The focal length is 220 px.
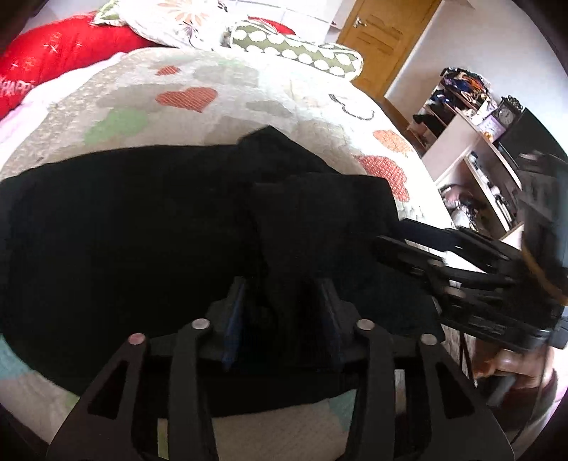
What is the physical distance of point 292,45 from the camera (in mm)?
451

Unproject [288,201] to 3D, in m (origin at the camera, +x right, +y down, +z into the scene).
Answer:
(0.005, -0.021, 0.152)

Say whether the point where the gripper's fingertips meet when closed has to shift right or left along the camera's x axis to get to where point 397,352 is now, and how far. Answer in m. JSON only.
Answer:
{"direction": "right", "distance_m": 0.044}

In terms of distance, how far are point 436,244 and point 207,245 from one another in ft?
0.599

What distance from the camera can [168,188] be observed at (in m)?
0.140

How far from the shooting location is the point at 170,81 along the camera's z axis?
0.883 feet

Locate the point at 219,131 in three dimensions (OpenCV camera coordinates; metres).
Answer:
(-0.070, -0.114, 0.223)

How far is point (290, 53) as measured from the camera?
0.470 meters

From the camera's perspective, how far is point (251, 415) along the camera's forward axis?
0.315 ft

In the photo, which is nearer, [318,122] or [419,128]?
[318,122]

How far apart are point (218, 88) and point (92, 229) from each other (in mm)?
295

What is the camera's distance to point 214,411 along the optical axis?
9.0 centimetres

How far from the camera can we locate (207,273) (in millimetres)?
126

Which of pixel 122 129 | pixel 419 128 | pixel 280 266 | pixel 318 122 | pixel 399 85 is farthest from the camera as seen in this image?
pixel 399 85

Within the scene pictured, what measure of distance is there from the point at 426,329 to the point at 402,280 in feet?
0.173

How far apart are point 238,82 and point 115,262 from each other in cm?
34.8

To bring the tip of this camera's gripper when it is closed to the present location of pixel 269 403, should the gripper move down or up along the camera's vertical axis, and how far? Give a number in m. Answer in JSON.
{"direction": "down", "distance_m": 0.067}

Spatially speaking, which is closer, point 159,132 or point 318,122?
point 159,132

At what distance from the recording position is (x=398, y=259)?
125 mm

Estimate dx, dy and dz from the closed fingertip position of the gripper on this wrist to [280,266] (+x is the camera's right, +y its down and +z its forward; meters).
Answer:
(0.000, -0.013, 0.005)

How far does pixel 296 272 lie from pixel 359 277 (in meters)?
0.052

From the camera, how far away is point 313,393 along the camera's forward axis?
4.30 inches

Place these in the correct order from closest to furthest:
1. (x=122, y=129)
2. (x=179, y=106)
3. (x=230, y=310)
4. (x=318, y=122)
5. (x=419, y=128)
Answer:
(x=230, y=310)
(x=122, y=129)
(x=179, y=106)
(x=318, y=122)
(x=419, y=128)

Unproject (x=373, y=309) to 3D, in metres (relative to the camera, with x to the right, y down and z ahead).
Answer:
(0.069, 0.058, 0.146)

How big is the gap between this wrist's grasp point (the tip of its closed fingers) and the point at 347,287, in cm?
4.9

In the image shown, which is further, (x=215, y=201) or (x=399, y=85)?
(x=399, y=85)

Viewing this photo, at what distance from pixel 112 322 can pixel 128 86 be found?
0.368m
